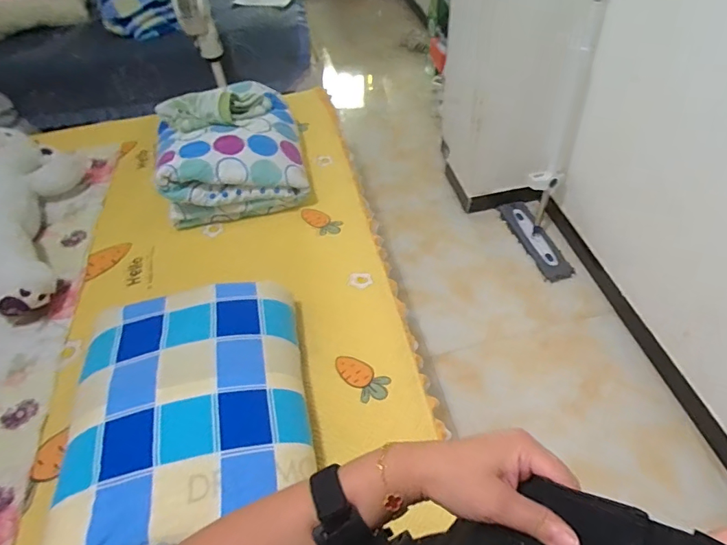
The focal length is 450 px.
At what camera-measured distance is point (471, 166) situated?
77.11 inches

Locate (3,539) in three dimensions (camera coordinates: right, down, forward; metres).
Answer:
(-0.703, 0.524, 0.946)

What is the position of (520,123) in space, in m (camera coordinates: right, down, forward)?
(0.621, -0.588, 1.749)

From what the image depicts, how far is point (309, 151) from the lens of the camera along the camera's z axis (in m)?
1.673

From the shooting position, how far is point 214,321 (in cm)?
103.2

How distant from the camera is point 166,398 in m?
0.894

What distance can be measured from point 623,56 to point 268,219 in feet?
4.224

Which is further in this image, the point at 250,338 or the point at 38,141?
the point at 38,141

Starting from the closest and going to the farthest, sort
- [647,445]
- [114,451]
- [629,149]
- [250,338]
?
[114,451]
[250,338]
[647,445]
[629,149]

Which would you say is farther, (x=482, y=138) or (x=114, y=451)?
(x=482, y=138)

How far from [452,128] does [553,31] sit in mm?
579

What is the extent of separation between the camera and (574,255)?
1.813 metres

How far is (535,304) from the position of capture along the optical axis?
181.2 cm

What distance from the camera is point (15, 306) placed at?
121.8cm

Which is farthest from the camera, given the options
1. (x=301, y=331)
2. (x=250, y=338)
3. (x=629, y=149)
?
(x=629, y=149)

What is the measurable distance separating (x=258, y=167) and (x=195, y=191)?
7.82 inches

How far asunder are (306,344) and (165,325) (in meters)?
0.322

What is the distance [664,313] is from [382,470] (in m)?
1.522

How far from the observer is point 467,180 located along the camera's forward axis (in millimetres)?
1999

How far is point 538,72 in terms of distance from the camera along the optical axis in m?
1.618

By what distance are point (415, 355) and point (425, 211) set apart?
1.024 metres

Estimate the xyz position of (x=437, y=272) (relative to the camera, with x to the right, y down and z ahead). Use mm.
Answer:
(326, 2, 1959)

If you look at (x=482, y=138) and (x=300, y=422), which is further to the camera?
(x=482, y=138)
